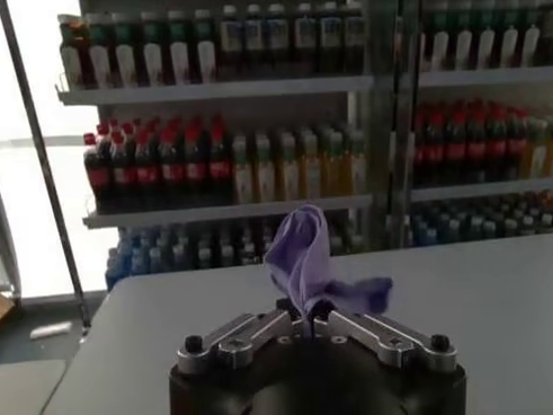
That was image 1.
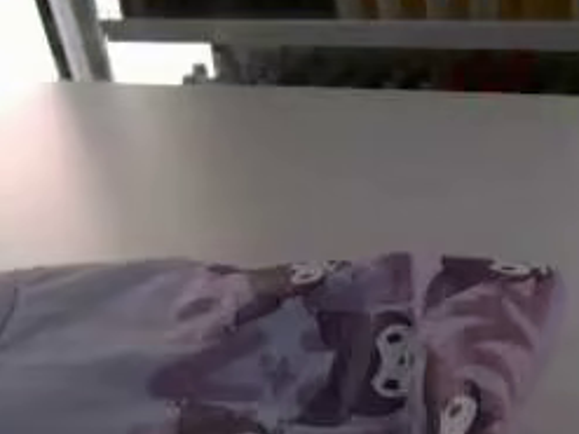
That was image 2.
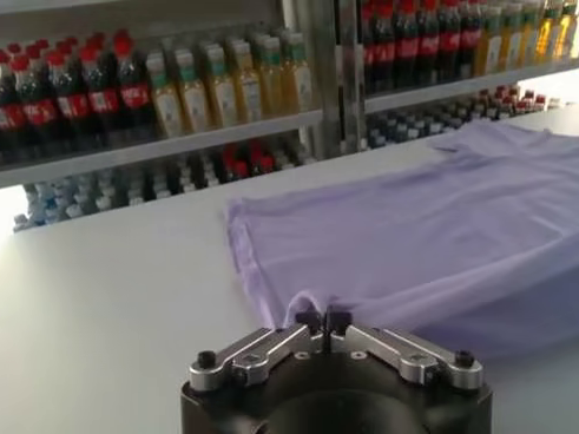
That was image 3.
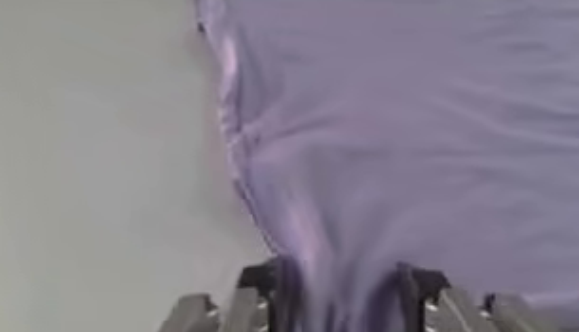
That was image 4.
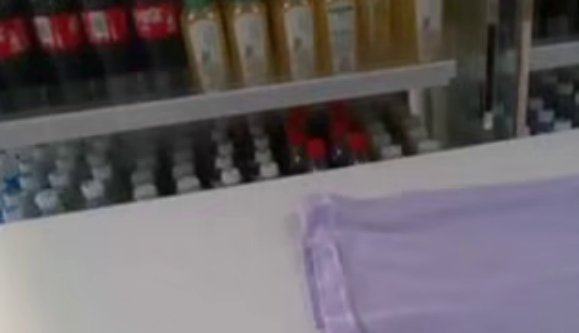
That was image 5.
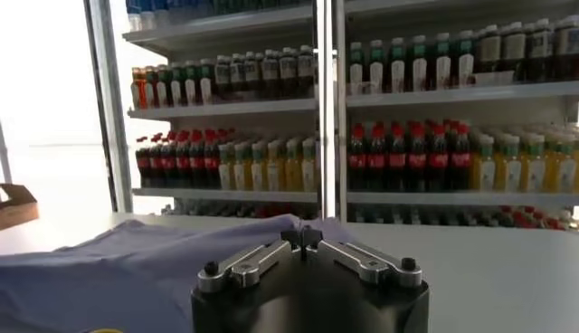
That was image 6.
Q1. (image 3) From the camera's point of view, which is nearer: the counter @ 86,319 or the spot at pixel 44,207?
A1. The counter @ 86,319

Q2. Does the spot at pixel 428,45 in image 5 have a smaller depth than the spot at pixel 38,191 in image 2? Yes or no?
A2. No

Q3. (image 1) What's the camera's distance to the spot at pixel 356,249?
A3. ~4.1 feet

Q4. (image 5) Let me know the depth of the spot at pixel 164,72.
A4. ~3.3 feet

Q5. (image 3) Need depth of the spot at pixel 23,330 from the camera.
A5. ~1.1 feet

